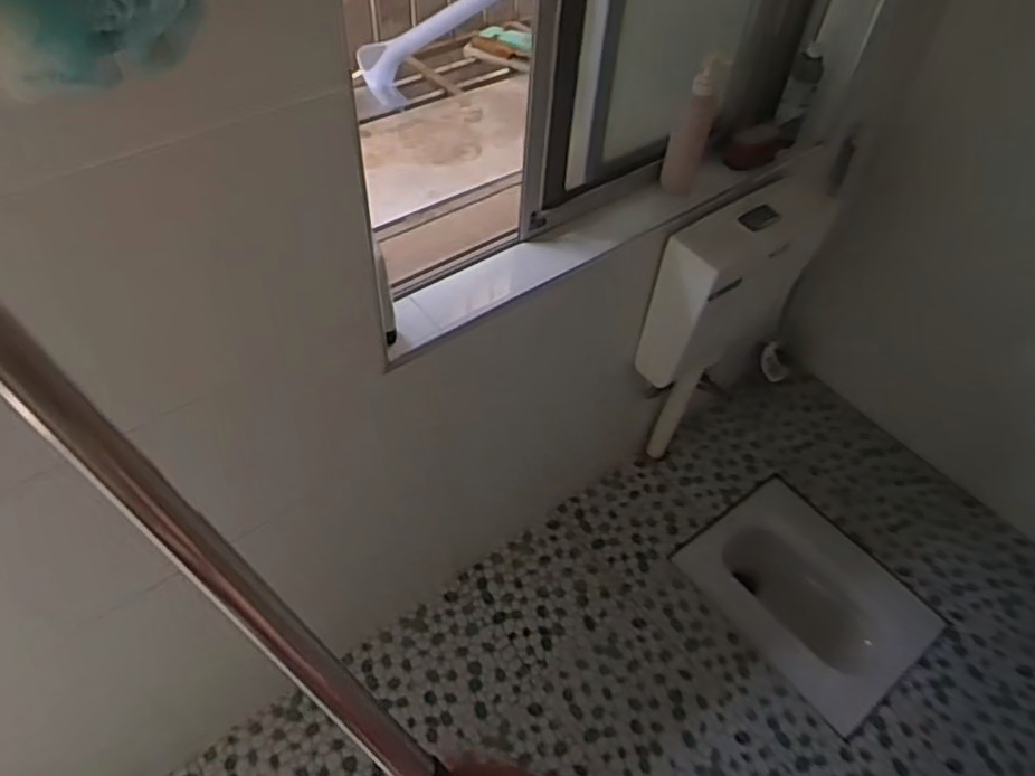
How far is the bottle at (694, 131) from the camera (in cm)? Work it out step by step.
Opposite edges: (716, 53), (671, 192)
Physical size ≈ 25.2 cm
Apparent size = √((716 - 671)² + (192 - 53)²) = 146 px
Focal length ≈ 720 px
Depth = focal length · physical size / apparent size = 720 · 25.2 / 146 = 124.3 cm
